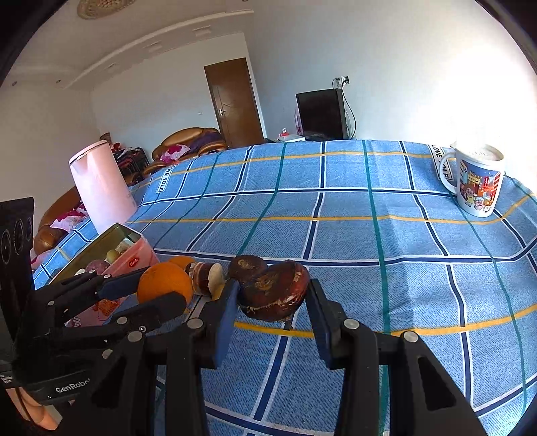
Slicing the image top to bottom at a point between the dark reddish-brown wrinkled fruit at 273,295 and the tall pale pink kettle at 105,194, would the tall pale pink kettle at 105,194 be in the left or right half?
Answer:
Left
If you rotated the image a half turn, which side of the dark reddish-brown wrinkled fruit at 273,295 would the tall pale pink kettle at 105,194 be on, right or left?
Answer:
Right
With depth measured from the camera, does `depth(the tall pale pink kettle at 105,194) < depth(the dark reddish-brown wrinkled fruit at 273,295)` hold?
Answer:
No
